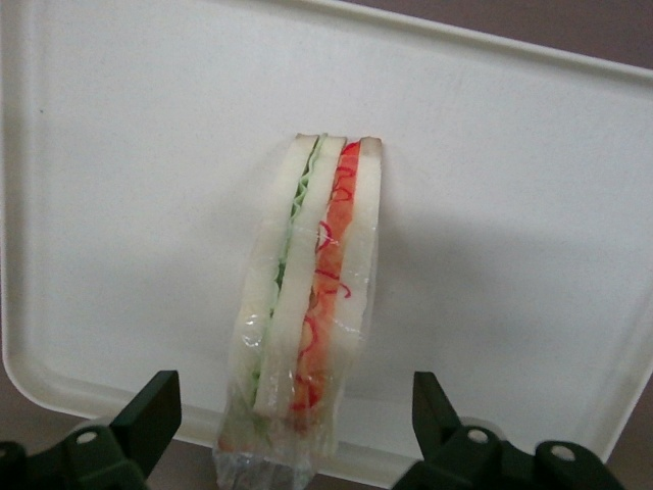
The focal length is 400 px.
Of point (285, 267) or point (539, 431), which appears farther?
point (539, 431)

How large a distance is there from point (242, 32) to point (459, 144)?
125 millimetres

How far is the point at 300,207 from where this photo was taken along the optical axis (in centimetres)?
16.7

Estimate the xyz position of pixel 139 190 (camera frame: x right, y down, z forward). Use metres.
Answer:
(-0.109, -0.034, 0.225)

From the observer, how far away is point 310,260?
153 millimetres

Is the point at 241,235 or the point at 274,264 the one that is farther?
the point at 241,235

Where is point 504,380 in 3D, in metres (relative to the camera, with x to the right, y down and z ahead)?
(0.107, 0.079, 0.240)

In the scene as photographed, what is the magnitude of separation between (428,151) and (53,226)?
0.222 meters

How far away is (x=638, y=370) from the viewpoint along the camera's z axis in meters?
0.230

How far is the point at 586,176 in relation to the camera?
0.204 meters

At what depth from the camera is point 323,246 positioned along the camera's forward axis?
15.6 cm

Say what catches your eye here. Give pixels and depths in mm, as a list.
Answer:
- sandwich [311,296]: 147 mm

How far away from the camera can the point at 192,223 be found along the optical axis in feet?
0.749

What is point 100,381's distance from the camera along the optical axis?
264mm

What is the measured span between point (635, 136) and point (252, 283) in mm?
201

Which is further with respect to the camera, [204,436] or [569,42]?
[204,436]

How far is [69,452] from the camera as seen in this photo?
0.098 m

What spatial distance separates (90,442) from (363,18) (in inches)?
7.98
